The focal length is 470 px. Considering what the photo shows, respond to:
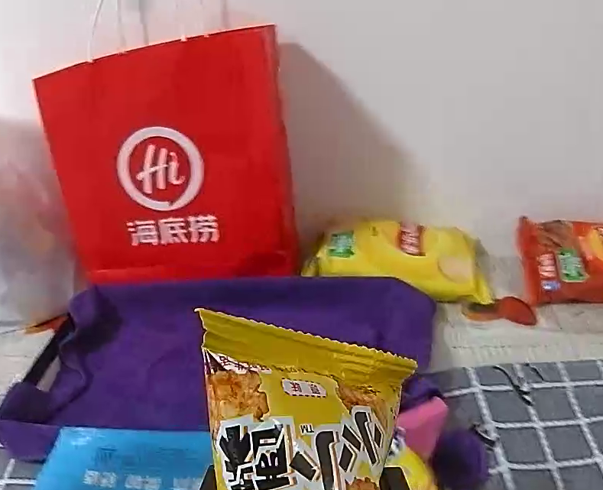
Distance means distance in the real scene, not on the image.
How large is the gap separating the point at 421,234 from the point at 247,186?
19.8 centimetres

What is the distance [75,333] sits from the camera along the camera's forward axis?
40.6cm

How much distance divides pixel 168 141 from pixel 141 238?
0.108m

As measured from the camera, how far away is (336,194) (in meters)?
0.541

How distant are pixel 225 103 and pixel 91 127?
0.131 metres

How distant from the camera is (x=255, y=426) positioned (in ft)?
0.286

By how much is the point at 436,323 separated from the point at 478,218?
0.176 meters

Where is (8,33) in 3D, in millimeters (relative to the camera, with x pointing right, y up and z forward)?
(-336, 276, 442)

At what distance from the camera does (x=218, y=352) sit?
9.5cm

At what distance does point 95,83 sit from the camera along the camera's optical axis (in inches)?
15.10

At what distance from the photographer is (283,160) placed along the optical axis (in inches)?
17.26

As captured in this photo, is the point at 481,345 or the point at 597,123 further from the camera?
the point at 597,123

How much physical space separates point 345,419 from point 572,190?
54.0 cm

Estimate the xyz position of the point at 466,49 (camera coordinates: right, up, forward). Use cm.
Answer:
(16.9, 21.7, 45.2)

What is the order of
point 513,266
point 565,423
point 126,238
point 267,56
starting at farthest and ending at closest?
point 513,266
point 126,238
point 267,56
point 565,423

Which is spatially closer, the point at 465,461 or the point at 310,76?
the point at 465,461

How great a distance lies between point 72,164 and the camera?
423mm

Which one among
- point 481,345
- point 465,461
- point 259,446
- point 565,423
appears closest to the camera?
point 259,446

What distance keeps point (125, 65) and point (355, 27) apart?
0.744 feet

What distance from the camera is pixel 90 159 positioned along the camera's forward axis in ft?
1.378

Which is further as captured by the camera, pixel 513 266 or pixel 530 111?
pixel 513 266

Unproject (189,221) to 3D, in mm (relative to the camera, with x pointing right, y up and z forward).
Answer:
(-106, 25, 444)

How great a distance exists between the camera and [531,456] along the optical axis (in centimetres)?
27.9
